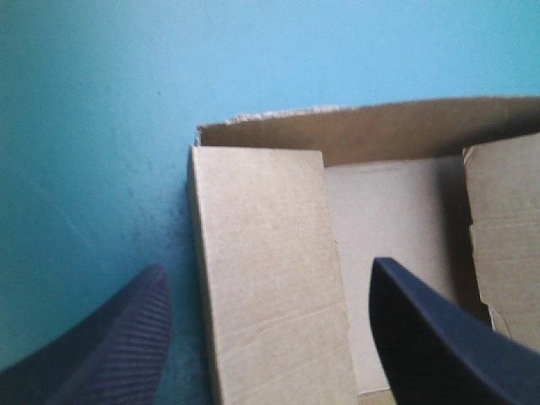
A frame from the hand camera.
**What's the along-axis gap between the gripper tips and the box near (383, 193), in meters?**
approximately 0.223m

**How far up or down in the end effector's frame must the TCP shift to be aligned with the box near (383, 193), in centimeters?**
down 6.2cm

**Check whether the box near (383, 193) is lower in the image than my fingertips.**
no

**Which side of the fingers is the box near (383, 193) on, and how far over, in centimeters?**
right 9.8cm

